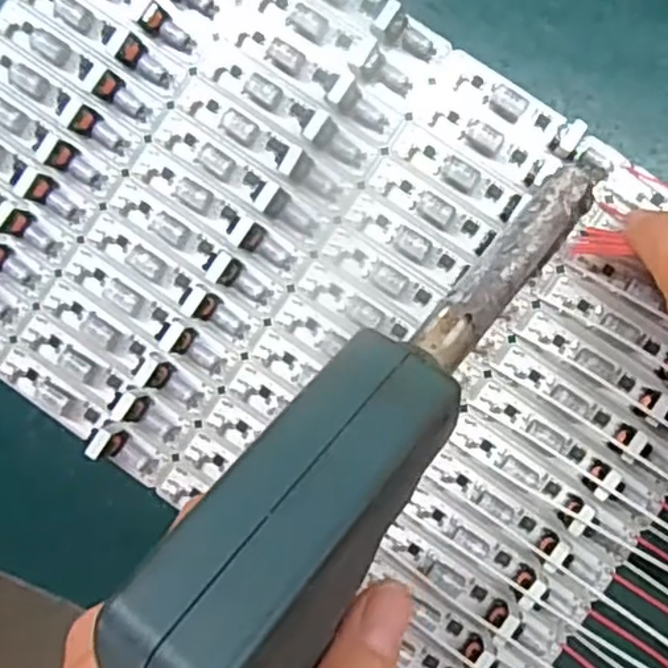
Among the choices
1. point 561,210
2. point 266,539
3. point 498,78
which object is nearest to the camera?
point 266,539

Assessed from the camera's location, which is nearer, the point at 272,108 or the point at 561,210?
the point at 561,210

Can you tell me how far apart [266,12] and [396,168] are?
75 millimetres

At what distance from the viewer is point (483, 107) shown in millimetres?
260

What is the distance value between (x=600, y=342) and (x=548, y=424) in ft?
0.111

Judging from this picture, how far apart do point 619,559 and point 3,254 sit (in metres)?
0.247

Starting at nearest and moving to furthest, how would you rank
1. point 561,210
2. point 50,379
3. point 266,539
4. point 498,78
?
point 266,539
point 561,210
point 498,78
point 50,379

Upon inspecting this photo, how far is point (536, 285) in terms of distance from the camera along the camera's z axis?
26.1cm

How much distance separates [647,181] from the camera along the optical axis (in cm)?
25.4

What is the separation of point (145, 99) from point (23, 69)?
0.048 metres

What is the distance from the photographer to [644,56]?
25.3 centimetres

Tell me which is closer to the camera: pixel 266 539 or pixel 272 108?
pixel 266 539

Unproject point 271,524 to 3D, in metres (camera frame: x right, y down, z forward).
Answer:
(-0.011, 0.034, 0.138)

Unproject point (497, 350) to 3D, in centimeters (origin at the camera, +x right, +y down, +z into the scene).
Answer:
(5.8, 0.5, 26.3)

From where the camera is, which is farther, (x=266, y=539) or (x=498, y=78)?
(x=498, y=78)

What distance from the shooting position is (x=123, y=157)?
276 millimetres

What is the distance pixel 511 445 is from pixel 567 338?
0.139 ft

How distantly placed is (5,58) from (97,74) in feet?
0.131

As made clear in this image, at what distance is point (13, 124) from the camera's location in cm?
27.6

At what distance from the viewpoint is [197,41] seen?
0.882 feet

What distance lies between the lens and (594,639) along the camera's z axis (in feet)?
0.863

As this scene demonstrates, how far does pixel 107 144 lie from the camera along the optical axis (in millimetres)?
274

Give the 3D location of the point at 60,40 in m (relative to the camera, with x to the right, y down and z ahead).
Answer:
(-0.100, -0.108, 0.273)
